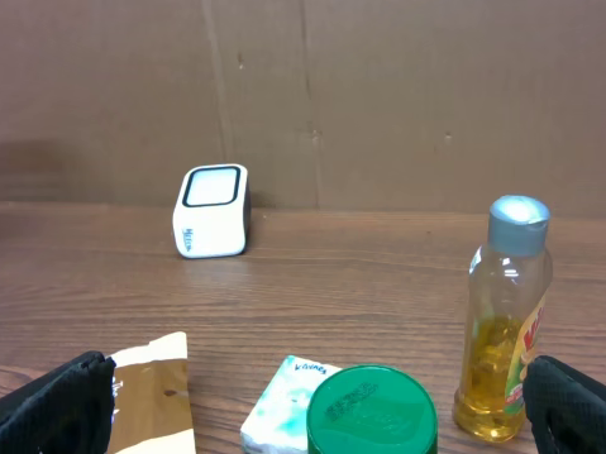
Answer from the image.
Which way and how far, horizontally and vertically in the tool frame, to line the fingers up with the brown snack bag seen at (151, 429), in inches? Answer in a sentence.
Move the gripper 3.9 inches to the left and 4.9 inches down.

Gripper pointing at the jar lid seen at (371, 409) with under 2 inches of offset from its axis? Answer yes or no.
No.

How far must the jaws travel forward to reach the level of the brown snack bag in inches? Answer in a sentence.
In the pointing direction, the distance still to close between the jaws and the brown snack bag is 3.4 inches.

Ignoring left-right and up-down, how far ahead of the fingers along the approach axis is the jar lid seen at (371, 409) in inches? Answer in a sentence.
Looking down the gripper's axis, the fingertips are behind the jar lid seen at (371, 409) by 3.1 inches.

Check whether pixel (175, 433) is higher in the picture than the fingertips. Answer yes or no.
No.

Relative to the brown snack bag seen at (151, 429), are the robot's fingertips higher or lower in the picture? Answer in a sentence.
The robot's fingertips are higher in the picture.

